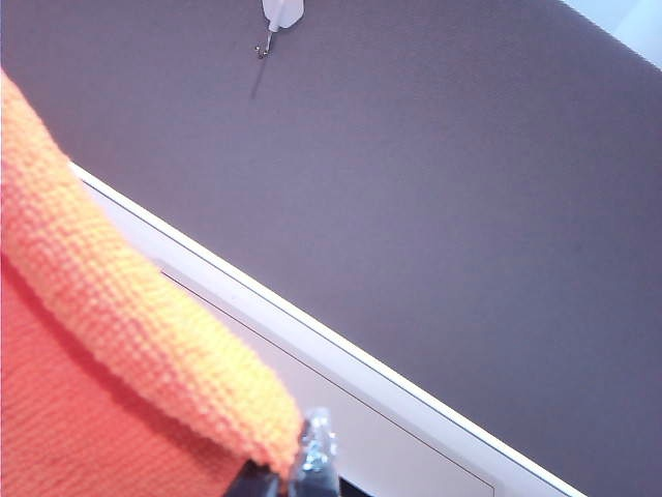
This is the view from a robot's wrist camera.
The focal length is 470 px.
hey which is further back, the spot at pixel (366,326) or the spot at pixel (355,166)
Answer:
the spot at pixel (366,326)
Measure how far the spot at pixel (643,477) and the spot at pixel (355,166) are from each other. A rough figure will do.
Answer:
40 cm
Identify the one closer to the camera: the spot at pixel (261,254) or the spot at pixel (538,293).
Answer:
the spot at pixel (538,293)
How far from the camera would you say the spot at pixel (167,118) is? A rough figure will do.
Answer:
40 cm
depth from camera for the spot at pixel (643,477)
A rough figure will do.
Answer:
44 cm
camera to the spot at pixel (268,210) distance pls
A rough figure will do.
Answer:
41 cm
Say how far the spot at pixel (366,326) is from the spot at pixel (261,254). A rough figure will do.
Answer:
12 cm
